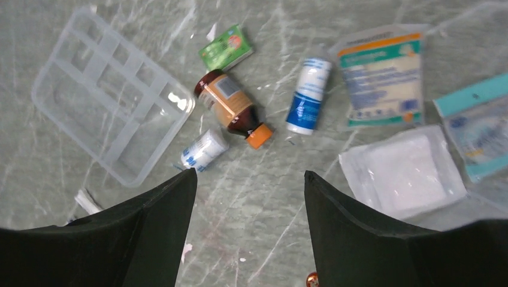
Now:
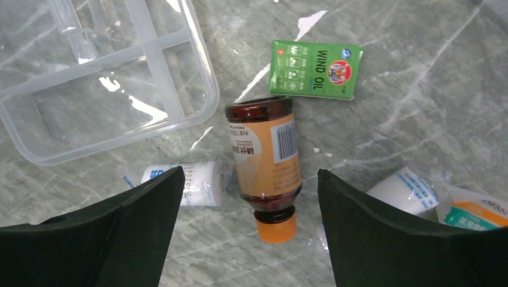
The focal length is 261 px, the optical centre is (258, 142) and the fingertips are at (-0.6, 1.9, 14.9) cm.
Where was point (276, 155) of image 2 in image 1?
[225, 95]
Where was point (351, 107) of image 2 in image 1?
[259, 54]
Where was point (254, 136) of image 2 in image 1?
[209, 93]
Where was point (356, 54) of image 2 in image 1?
[235, 28]
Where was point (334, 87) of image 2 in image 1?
[237, 50]
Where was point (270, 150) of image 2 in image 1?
[220, 95]
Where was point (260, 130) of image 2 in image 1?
[209, 89]
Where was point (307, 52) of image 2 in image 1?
[214, 45]
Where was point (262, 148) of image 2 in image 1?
[216, 96]
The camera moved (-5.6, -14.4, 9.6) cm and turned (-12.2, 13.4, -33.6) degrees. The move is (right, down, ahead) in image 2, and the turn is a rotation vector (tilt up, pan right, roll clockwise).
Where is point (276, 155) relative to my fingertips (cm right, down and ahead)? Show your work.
Match in image 1: (225, 95)
Lens distortion: small
With the camera's turn undone = (225, 95) rotated by (12.2, -13.4, 33.6) degrees = (212, 3)
Parallax in y = 3 - 155 = -152 px
Pixels from centre = 3 - 142 = -139 px
Depth = (focal length * move down - pixels from centre * move ahead) / parallax = (261 * (-14.4) - (-139) * 9.6) / (-152) = (-3758.4 - (-1334.4)) / (-152) = -2424 / (-152) = 15.9 cm
Right of the camera = (x - centre x) * depth / focal length = (276 - 258) * 15.9 / 261 = 1.1 cm
Down from the camera = (y - centre y) * depth / focal length = (155 - 142) * 15.9 / 261 = 0.8 cm
Offset = (right, down, depth) - fingertips = (1.1, 0.8, 15.9) - (-0.6, 1.9, 14.9) = (1.7, -1.1, 1.0) cm
Between the fingers? maybe
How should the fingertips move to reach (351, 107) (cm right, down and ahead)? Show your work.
Match in image 1: (259, 54)
Lens distortion: small
With the camera's turn undone = (259, 54) rotated by (12.2, -13.4, 33.6) degrees = (269, -12)
Parallax in y = -12 - 107 = -119 px
Pixels from centre = -12 - 142 = -154 px
Depth = (focal length * move down - pixels from centre * move ahead) / parallax = (261 * (-14.4) - (-154) * 9.6) / (-119) = (-3758.4 - (-1478.4)) / (-119) = -2280 / (-119) = 19.2 cm
Right of the camera = (x - centre x) * depth / focal length = (351 - 258) * 19.2 / 261 = 6.8 cm
Down from the camera = (y - centre y) * depth / focal length = (107 - 142) * 19.2 / 261 = -2.6 cm
Offset = (right, down, depth) - fingertips = (6.8, -2.6, 19.2) - (-0.6, 1.9, 14.9) = (7.4, -4.5, 4.3) cm
Between the fingers? no
